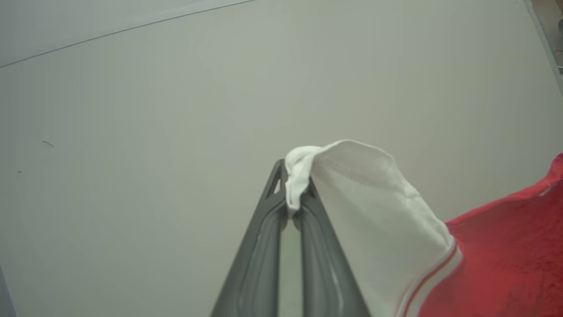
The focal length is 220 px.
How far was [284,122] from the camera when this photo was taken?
39.1 centimetres

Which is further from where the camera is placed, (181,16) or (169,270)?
(181,16)

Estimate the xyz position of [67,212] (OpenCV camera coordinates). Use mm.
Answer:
(-392, 112, 372)

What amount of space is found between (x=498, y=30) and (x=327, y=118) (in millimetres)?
435

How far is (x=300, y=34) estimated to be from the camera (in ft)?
1.369

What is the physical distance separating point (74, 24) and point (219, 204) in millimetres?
463

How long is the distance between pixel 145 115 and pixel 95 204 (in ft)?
0.599

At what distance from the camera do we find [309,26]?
42.0cm

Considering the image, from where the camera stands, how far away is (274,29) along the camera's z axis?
41.8 cm

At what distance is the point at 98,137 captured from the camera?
0.382 meters

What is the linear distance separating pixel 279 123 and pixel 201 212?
0.700 ft

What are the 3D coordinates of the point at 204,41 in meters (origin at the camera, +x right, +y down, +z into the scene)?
(-0.150, -0.215, 0.414)

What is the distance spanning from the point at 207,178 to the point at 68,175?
10.34 inches

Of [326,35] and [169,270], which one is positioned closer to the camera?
[169,270]

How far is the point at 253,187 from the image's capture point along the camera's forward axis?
15.32 inches

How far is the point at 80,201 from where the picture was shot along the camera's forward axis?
0.371 m

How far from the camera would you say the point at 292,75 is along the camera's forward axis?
0.403 m

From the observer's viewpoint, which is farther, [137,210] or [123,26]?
[123,26]

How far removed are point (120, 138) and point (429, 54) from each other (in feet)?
1.992

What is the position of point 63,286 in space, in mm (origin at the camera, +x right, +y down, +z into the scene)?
(-400, 249, 363)

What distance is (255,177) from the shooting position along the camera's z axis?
0.386 metres
